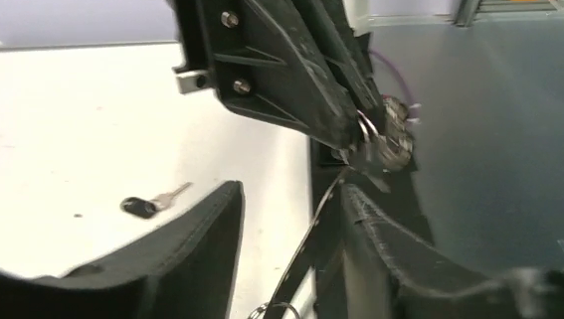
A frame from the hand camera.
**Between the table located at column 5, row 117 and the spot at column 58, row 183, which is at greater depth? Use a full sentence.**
Between the spot at column 58, row 183 and the table located at column 5, row 117, the one that lies farther from the camera is the table located at column 5, row 117.

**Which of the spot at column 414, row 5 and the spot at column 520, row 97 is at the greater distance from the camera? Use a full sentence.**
Of the spot at column 414, row 5 and the spot at column 520, row 97, the one with the larger depth is the spot at column 414, row 5.

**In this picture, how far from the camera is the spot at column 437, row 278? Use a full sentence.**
The picture puts the spot at column 437, row 278 at a depth of 0.07m.

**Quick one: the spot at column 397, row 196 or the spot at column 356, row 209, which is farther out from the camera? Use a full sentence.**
Of the spot at column 356, row 209 and the spot at column 397, row 196, the camera is farther from the spot at column 397, row 196.

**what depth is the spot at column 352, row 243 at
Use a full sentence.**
The estimated depth of the spot at column 352, row 243 from the camera is 0.10m.

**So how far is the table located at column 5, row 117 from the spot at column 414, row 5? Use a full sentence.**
The distance from the table located at column 5, row 117 to the spot at column 414, row 5 is 0.72m.

